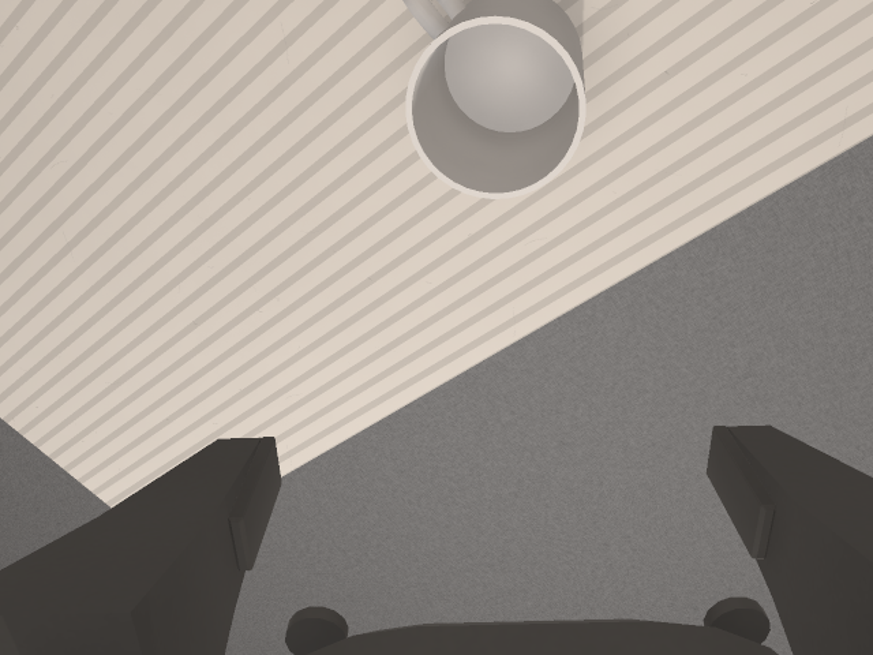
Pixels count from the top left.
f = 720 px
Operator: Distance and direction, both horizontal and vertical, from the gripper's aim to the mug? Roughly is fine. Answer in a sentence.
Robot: Getting the TCP in line with the mug takes 2cm right and 1cm up.
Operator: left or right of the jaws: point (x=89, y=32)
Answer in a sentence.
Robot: From the hand's current position, point (x=89, y=32) is to the left.
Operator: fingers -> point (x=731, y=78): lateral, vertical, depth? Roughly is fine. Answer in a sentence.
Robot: To touch point (x=731, y=78), the robot must shift its gripper 15cm right, 2cm up and 33cm forward.
